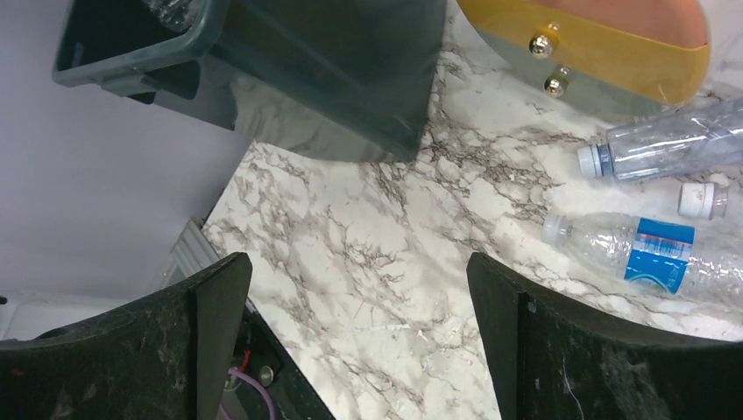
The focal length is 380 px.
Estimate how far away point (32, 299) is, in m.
0.383
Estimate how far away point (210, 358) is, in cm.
11.2
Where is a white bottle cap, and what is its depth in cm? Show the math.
Location: (697, 192)
Edges: (695, 217), (697, 183)
Span in pixels = √((697 - 695)² + (217 - 183)²) = 34 px
Real span ≈ 2.9 cm
Depth = focal length × real span / span in pixels = 380 × 2.9 / 34 = 32.4 cm
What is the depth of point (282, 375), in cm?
58.5
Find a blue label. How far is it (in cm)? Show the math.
Location: (664, 240)
Edges: (651, 283), (669, 223)
Span in pixels = √((669 - 651)² + (283 - 223)²) = 63 px
Real span ≈ 5.4 cm
Depth = focal length × real span / span in pixels = 380 × 5.4 / 63 = 32.6 cm
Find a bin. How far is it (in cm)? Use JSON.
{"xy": [302, 72], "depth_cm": 31.2}
